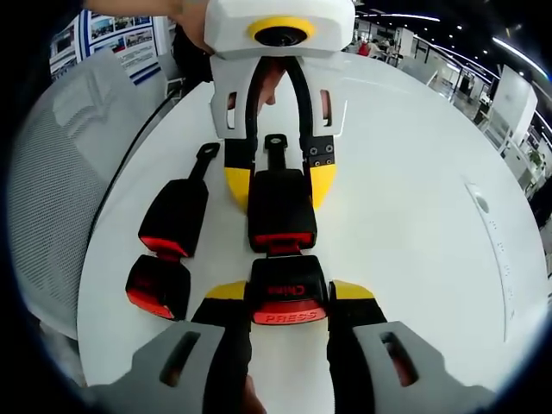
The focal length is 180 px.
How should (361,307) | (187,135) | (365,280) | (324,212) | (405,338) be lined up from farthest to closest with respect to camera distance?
(187,135) > (324,212) > (365,280) > (361,307) > (405,338)

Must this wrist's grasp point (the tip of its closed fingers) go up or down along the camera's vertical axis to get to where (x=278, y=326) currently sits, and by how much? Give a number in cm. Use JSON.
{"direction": "down", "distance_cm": 2.5}

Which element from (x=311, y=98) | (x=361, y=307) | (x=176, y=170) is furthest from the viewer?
(x=176, y=170)

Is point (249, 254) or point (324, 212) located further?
point (324, 212)

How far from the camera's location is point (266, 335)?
107 mm

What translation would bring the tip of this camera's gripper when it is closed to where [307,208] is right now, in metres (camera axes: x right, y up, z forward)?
(0.015, 0.060, 0.015)

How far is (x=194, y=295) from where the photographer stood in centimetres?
12.1

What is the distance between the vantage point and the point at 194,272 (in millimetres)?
133

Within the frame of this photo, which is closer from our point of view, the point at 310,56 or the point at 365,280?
the point at 310,56

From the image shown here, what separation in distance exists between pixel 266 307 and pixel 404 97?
2.157 feet

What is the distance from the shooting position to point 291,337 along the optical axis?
0.348 feet

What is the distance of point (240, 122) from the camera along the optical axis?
11.6cm

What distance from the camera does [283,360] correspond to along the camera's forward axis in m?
0.095

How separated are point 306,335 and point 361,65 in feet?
3.318

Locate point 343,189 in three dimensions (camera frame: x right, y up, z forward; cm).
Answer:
(6.6, 1.8, 19.0)

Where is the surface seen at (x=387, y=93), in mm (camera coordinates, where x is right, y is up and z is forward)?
(315, 337, 402)

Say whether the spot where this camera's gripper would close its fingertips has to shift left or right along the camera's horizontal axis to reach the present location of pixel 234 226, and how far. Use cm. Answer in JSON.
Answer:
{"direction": "left", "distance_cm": 4.7}

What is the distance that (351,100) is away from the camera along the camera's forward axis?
0.338 meters

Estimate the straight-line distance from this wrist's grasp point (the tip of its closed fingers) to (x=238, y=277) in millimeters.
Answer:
40

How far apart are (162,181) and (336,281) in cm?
22.1

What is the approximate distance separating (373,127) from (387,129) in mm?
32

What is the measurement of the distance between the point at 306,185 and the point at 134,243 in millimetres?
184

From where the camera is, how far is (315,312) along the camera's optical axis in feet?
0.334

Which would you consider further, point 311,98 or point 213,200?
point 213,200

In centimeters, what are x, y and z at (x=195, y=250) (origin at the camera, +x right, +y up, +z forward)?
(-7.6, -3.9, 14.4)

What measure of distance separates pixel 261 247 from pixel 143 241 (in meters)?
0.100

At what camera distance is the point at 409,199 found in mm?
184
